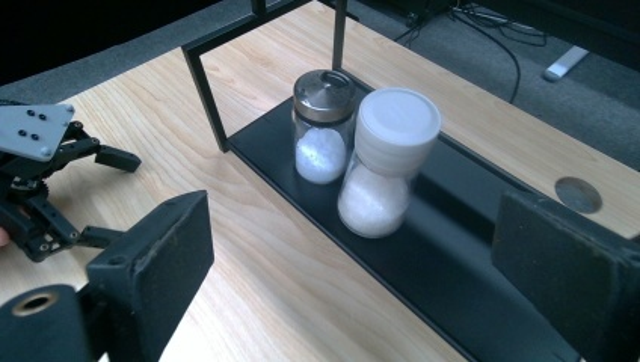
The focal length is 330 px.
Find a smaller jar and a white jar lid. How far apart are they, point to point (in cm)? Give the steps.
Smaller jar: pixel (323, 88), depth ≈ 28.3 cm
White jar lid: pixel (399, 124), depth ≈ 21.6 cm
Difference in the image plane ≈ 6.5 cm
Depth difference = 28.3 - 21.6 = 6.7 cm
Straight-line distance = sqrt(difference in the image plane^2 + depth difference^2) = sqrt(6.5^2 + 6.7^2) = 9.3 cm
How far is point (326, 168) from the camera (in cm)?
33.2
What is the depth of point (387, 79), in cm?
47.6
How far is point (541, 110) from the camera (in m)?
1.455
